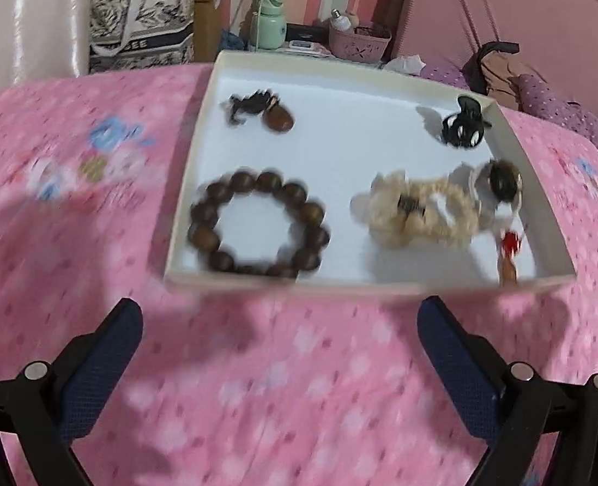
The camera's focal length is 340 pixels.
Find the depth of the surface at x=297, y=27.
A. 36.7 in B. 127.9 in C. 238.6 in D. 68.5 in
A
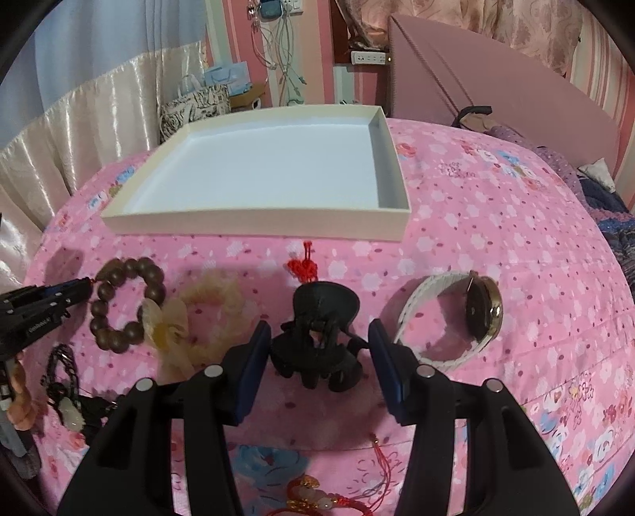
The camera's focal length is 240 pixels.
Find the depth of the surface at x=375, y=214.
A. 1.4 in B. 3.1 in C. 6.7 in D. 0.7 in
C
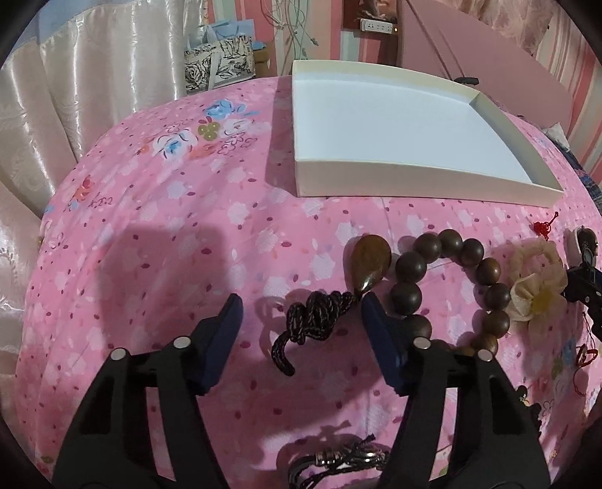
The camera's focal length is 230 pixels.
Find the depth of the surface at x=206, y=51.
A. 11.2 in B. 17.2 in
B
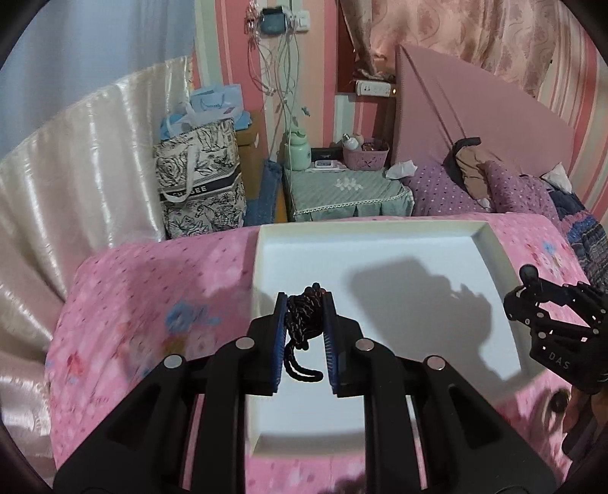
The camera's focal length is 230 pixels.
Find the depth of the surface at x=330, y=338.
A. 0.9 in B. 1.4 in C. 2.1 in D. 3.3 in
D
